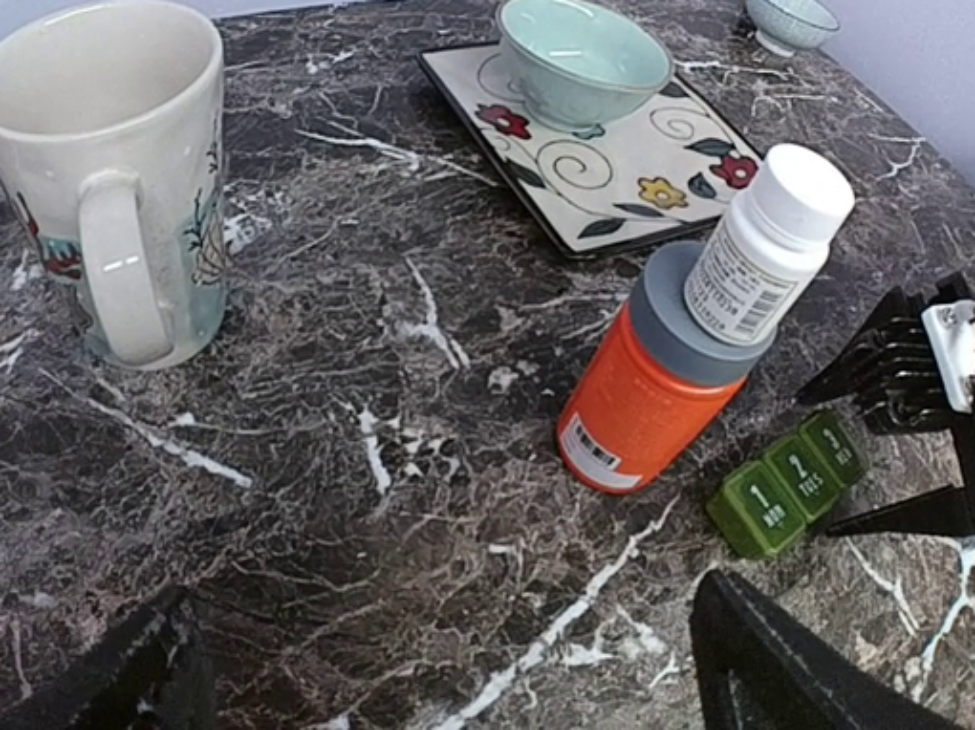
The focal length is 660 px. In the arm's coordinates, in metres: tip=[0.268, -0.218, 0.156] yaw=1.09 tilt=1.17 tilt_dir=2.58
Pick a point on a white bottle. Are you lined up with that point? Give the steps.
White bottle: at (769, 247)
Spot straight below the gripper: (381, 704)
Error right in the image ~ 0.088 m
Error up in the image ~ 0.092 m
Image right, in the arm's axes = (cos(yaw), sin(yaw)) = (cos(1.09), sin(1.09)) = (0.462, 0.887)
Image up, in the arm's axes = (-sin(yaw), cos(yaw)) = (-0.887, 0.462)
Move = error right * image right + error up * image up = 0.088 * (0.462, 0.887) + 0.092 * (-0.887, 0.462) = (-0.041, 0.121) m
Target = tip + move = (0.268, -0.218) + (-0.041, 0.121) = (0.227, -0.097) m
Distance to move = sqrt((-0.041)**2 + 0.121**2) = 0.128 m
Lined up (within 0.02 m)? 0.128 >= 0.02, so no
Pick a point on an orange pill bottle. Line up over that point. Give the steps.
Orange pill bottle: at (662, 377)
Spot straight below the gripper: (381, 704)
Error right in the image ~ 0.082 m
Error up in the image ~ 0.091 m
Image right, in the arm's axes = (cos(yaw), sin(yaw)) = (cos(1.09), sin(1.09)) = (0.462, 0.887)
Image up, in the arm's axes = (-sin(yaw), cos(yaw)) = (-0.887, 0.462)
Move = error right * image right + error up * image up = 0.082 * (0.462, 0.887) + 0.091 * (-0.887, 0.462) = (-0.043, 0.115) m
Target = tip + move = (0.268, -0.218) + (-0.043, 0.115) = (0.225, -0.103) m
Distance to move = sqrt((-0.043)**2 + 0.115**2) = 0.123 m
Lined up to begin with (within 0.02 m)? 0.123 >= 0.02, so no
